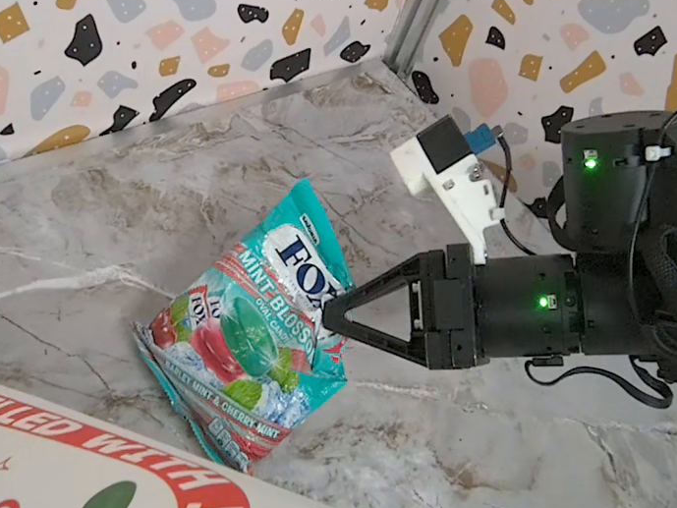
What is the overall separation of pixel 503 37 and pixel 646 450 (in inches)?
16.36

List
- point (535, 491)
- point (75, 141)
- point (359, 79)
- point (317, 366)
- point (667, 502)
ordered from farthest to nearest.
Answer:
point (359, 79), point (75, 141), point (667, 502), point (535, 491), point (317, 366)

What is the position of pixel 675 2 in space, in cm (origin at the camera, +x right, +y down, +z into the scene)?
(29.8, -21.1, 61.5)

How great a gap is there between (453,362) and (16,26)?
1.253ft

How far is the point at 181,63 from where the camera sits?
1.995 feet

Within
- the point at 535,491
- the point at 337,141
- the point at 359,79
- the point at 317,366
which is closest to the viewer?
the point at 317,366

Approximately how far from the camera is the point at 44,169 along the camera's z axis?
530mm

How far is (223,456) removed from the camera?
0.415m

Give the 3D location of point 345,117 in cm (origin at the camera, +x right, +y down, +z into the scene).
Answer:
(0.4, -13.4, 69.8)

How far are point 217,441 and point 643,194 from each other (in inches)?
10.90

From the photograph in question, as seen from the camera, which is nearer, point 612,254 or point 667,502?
point 612,254

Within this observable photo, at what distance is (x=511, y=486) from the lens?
19.75 inches

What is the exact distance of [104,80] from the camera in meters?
0.558

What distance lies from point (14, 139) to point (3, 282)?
14.0 cm

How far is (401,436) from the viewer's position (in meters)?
0.494

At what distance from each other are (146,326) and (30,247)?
0.111m

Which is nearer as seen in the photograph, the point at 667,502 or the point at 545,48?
the point at 667,502

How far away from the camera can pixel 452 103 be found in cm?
81.6

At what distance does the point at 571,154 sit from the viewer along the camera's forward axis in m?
0.363

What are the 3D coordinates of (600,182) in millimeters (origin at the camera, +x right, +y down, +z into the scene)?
(133, -34, 352)

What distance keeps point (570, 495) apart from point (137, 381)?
1.081ft

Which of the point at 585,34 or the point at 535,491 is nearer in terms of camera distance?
the point at 535,491

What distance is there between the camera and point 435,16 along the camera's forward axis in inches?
31.06
